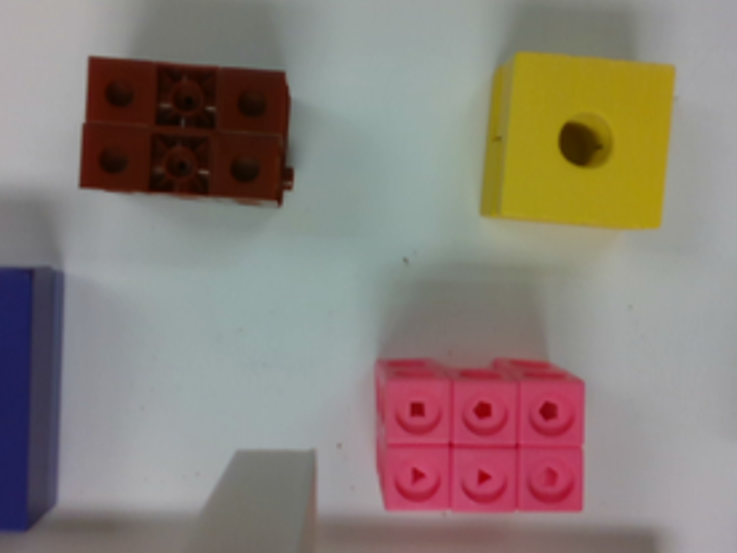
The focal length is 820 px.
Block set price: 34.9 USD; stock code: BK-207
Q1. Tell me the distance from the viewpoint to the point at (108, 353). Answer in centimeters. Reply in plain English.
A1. 27.5 cm.

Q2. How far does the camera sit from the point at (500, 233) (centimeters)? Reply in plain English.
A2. 28.2 cm, roughly.

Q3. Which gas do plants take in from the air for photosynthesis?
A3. Plants take in carbon dioxide for photosynthesis.

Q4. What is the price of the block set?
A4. 34.9 USD

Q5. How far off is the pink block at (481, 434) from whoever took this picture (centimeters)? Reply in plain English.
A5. 24.5 cm or so.

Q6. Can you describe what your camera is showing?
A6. A pale surface holds a dark red-brown block with holes, a yellow block with a round hole, a pink block of joined cubes and part of a blue object at the left edge.

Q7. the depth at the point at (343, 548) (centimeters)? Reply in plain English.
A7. It's about 28.3 cm away.

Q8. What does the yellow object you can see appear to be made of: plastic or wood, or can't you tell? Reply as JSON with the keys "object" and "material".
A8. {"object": "yellow block", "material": "can't tell"}

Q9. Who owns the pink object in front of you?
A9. Can't tell from the photo.

